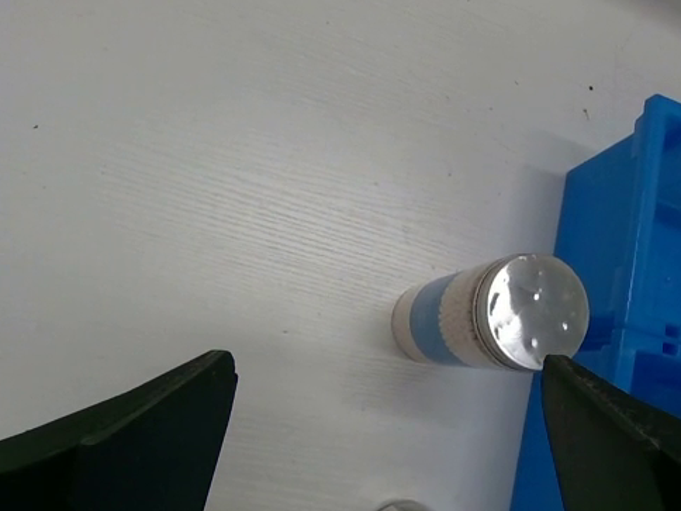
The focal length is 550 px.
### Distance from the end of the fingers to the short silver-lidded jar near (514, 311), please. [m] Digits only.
0.127

